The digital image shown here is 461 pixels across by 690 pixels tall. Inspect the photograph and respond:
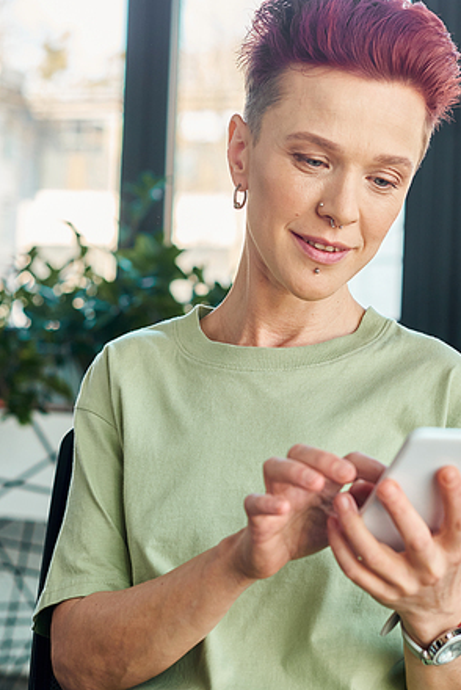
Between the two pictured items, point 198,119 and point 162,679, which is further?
point 198,119

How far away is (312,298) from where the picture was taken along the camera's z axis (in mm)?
1144

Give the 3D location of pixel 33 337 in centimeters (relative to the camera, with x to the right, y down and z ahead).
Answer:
(-49, -2, 265)

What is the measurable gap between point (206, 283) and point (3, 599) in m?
1.17

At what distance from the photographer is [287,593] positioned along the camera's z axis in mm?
1064

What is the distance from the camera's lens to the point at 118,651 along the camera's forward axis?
1.04 meters

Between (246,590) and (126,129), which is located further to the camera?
(126,129)

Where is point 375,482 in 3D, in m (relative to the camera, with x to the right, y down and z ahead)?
(0.12, 0.11, 0.87)

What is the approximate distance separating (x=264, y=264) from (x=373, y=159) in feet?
0.63

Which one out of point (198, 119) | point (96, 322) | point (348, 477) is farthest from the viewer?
point (198, 119)

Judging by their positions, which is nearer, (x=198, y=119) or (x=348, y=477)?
(x=348, y=477)

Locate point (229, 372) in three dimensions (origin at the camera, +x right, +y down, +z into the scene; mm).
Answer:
(-1, 29, 1155)

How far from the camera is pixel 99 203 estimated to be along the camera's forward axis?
320cm

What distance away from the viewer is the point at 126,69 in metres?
3.15

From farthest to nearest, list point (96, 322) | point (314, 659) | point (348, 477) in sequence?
1. point (96, 322)
2. point (314, 659)
3. point (348, 477)

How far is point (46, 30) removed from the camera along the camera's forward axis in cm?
328

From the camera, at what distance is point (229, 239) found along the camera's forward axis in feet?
10.2

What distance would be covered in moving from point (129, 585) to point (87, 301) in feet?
5.14

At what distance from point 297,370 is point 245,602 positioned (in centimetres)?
24

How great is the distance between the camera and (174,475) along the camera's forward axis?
43.8 inches

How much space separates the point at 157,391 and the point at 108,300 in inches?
57.5

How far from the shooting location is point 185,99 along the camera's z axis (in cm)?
314

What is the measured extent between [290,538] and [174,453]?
235 mm
